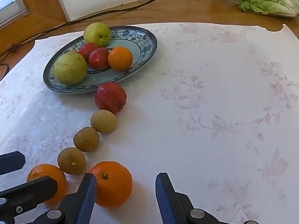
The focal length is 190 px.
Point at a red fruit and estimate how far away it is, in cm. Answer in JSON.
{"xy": [110, 97], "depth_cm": 18.6}
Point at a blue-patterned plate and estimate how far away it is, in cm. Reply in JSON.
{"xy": [145, 46], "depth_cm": 25.8}
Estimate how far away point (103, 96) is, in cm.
18.7
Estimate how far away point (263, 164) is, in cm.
13.3
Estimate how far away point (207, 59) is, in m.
0.23
